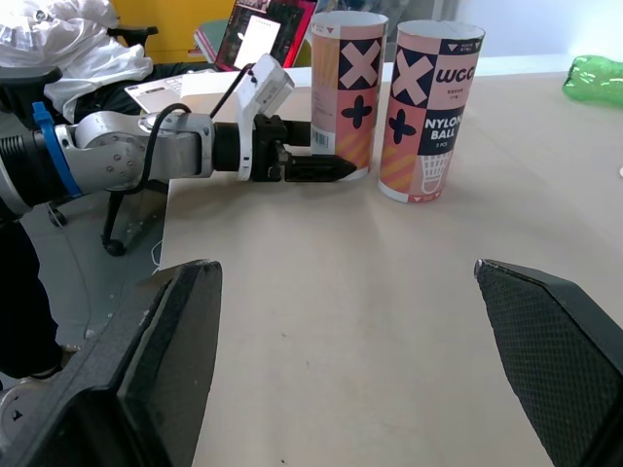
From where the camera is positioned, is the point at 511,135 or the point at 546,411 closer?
the point at 546,411

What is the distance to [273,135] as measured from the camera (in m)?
0.356

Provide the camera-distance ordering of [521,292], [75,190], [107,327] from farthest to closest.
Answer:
[75,190] → [521,292] → [107,327]

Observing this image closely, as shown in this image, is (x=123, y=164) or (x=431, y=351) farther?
(x=123, y=164)

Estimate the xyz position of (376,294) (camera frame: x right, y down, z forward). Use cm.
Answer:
(4.4, 4.1, 26.6)

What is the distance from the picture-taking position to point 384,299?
0.262m

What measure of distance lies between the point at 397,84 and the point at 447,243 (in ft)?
0.435

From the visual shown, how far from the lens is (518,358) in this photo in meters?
0.084

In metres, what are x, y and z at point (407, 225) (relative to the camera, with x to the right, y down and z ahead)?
(0.080, -0.008, 0.324)

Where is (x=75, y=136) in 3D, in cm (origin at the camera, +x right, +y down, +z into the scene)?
(-19.9, -8.2, 31.6)

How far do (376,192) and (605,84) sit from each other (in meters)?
0.437

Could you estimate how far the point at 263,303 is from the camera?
0.260 m

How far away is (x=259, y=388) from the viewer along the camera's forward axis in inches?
8.38

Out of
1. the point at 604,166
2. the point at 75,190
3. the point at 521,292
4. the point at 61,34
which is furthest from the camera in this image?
the point at 61,34

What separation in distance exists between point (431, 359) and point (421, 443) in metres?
0.050

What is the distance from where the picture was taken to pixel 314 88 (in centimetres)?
34.2

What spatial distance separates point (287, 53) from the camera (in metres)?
1.006

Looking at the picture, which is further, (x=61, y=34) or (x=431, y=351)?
(x=61, y=34)

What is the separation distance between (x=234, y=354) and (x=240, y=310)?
0.110 ft

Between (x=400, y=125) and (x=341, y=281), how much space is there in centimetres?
13.8

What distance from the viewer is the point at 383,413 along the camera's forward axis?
201 mm

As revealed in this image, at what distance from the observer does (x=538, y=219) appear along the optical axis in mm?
332

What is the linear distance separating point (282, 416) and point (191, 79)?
21.92 inches
